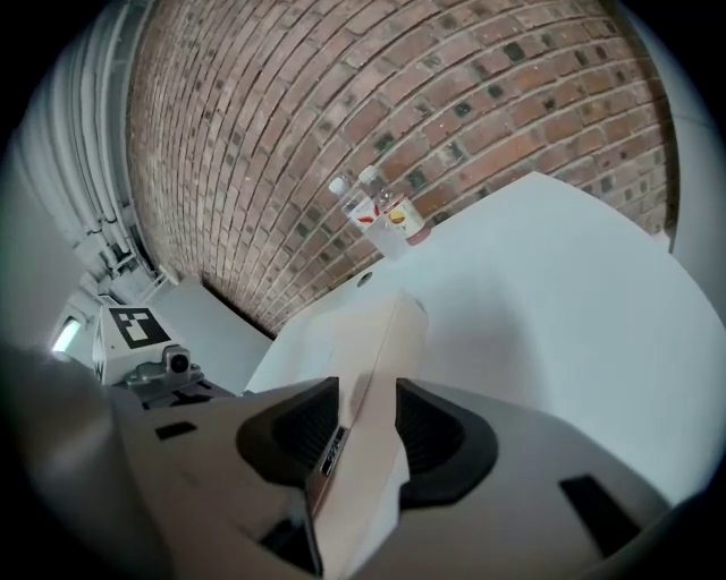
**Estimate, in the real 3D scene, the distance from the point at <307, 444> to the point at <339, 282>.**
Approx. 594 mm.

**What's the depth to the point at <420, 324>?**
Approx. 195 mm.

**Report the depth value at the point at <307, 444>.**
Approx. 68 mm.

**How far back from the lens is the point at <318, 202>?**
Approx. 445 mm.

